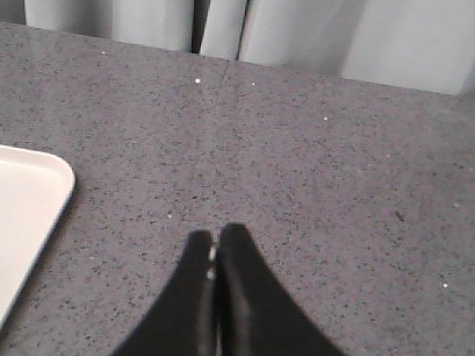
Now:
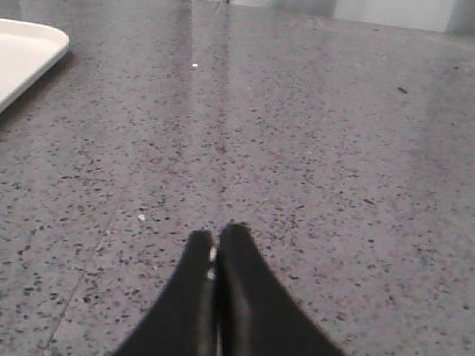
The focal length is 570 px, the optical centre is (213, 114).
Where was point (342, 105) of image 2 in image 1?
[336, 248]
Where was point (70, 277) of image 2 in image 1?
out of view
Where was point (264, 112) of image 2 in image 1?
hidden
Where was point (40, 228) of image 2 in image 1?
out of view
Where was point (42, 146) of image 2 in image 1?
[48, 351]
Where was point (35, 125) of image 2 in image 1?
[42, 314]
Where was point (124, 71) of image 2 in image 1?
[128, 207]
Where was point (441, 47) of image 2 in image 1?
[452, 123]
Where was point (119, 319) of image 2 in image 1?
out of view
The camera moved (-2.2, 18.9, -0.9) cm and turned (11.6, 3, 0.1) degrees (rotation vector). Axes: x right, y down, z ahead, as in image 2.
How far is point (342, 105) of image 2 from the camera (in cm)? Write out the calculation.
In image 1: (336, 248)
Lens distortion: small
Without the rotation = (336, 248) rotated by (-11.6, -3, -0.1) degrees = (313, 375)
Disparity in y = 375 - 105 = 270 px
Pixels from centre = 375 - 114 = 261 px
Depth = (focal length * move down - pixels from centre * move ahead) / disparity = (570 * 18.9 - 261 * (-0.9)) / 270 = (10773 - (-234.9)) / 270 = 11007.9 / 270 = 40.8 cm
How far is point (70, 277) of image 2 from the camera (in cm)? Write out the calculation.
In image 1: out of view, so can't triangulate
Depth: about 22.4 cm
